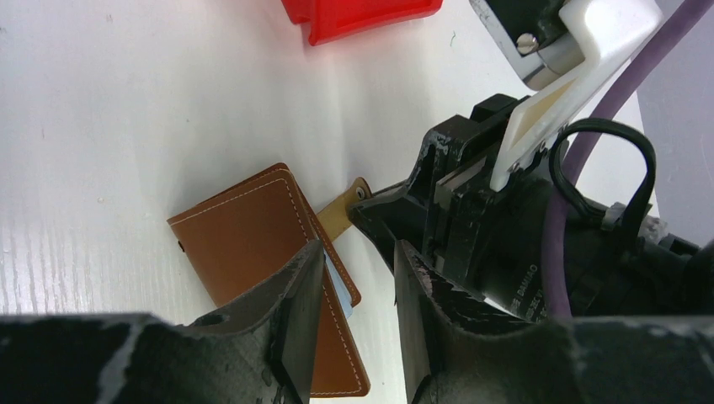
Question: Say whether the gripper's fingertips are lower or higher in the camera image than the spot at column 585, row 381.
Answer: higher

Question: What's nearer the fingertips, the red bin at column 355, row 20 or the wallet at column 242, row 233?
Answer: wallet

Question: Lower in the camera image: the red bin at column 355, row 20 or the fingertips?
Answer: the fingertips

